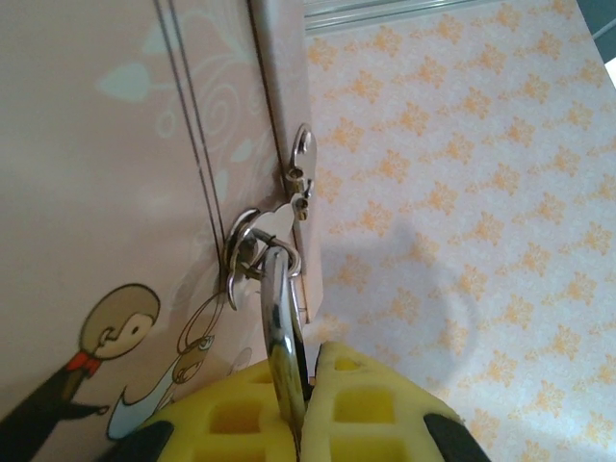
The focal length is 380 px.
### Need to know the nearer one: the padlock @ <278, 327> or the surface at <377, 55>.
The padlock @ <278, 327>.

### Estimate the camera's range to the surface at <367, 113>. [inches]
24 inches.

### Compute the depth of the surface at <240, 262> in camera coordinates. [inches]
4 inches.

